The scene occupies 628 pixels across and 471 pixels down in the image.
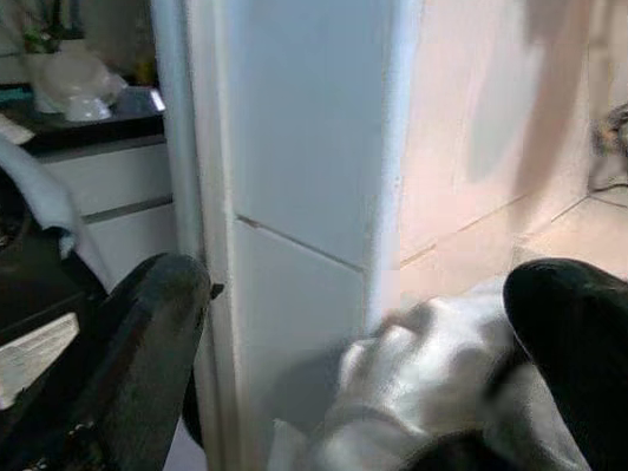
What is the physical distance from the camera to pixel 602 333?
0.234 ft

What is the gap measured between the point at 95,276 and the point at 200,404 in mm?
170

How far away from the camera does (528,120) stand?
37.2 centimetres

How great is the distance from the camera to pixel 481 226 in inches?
14.69

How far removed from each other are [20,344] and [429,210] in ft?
0.997

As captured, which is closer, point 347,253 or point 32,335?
point 347,253

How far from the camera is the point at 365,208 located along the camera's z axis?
27.5cm

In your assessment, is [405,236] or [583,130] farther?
[583,130]

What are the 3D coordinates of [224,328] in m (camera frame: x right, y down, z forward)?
(-0.076, 0.079, 0.404)

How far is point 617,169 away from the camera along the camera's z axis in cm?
55.5

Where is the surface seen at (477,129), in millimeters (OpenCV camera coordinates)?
(108, -71, 318)

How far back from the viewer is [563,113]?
1.380ft

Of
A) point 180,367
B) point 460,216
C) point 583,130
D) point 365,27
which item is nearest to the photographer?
point 180,367

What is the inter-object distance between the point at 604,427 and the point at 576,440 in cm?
1.0

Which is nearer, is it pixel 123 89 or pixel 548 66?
pixel 548 66

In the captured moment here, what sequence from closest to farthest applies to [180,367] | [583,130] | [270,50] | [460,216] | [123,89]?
[180,367] → [270,50] → [460,216] → [583,130] → [123,89]

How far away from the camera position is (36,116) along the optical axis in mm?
1002

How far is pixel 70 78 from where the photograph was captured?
102.2 cm

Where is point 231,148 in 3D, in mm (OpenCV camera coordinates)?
(-58, -61, 337)

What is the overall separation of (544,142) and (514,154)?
0.192 feet

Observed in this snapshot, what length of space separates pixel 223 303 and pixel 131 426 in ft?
1.093

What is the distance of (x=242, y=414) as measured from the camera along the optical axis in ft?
1.451
